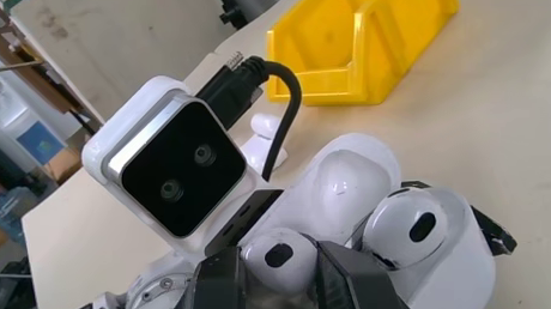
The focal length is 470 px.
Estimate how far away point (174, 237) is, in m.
0.174
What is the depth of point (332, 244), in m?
0.099
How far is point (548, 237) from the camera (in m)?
0.223
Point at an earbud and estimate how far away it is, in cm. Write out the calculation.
Location: (407, 226)
Edges: (377, 208), (437, 248)
Size in the image = √((437 − 377)² + (248 − 208)²) = 72 px
Physical size ≈ 1.7 cm
Depth = focal length × physical size / size in the image = 470 × 1.7 / 72 = 11.1 cm
